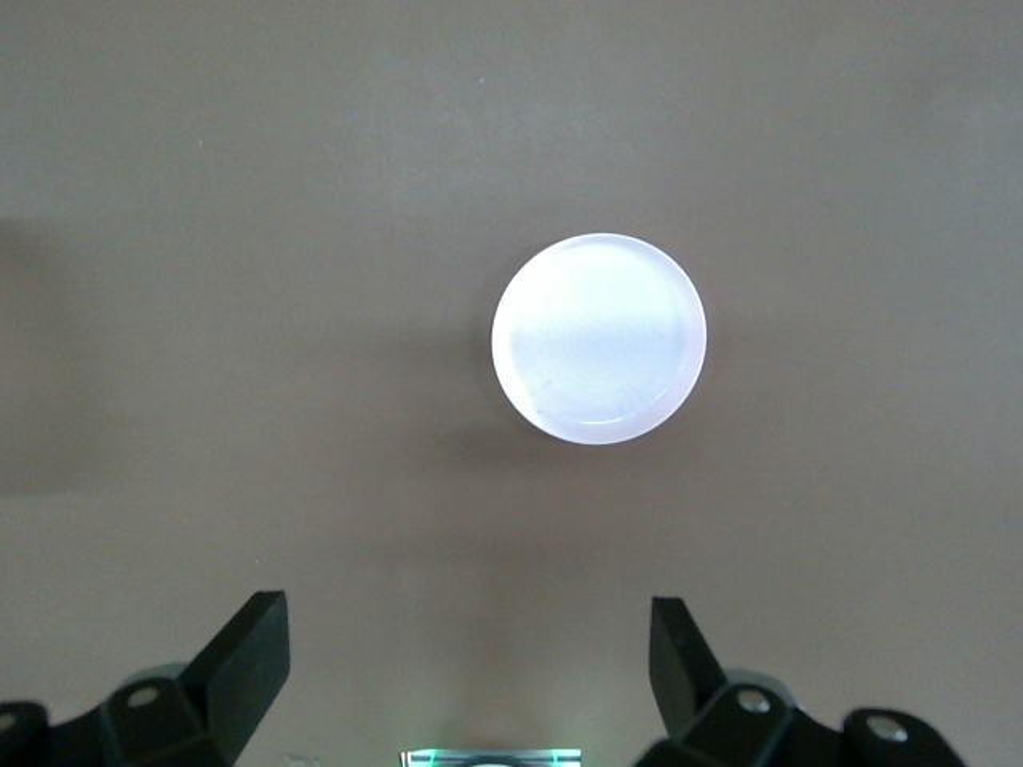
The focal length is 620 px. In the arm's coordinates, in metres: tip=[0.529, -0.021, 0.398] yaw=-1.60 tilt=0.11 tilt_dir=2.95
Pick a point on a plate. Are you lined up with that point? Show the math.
Plate: pixel (598, 342)
Where the gripper would land: (506, 355)
Gap right in the image ≈ 0.081 m
Gap up in the image ≈ 0.009 m
Image right, in the arm's axes = (cos(yaw), sin(yaw)) = (cos(-1.60), sin(-1.60)) = (-0.029, -1.000)
Image up, in the arm's axes = (-sin(yaw), cos(yaw)) = (1.000, -0.029)
Move = gap right × image right + gap up × image up = 0.081 × (-0.029, -1.000) + 0.009 × (1.000, -0.029) = (0.007, -0.081) m
New position = tip + move = (0.529, -0.021) + (0.007, -0.081) = (0.536, -0.102) m
Length of the move = √(0.007² + (-0.081)²) = 0.081 m
Lined up (within 0.02 m)? 0.081 ≥ 0.02, so no
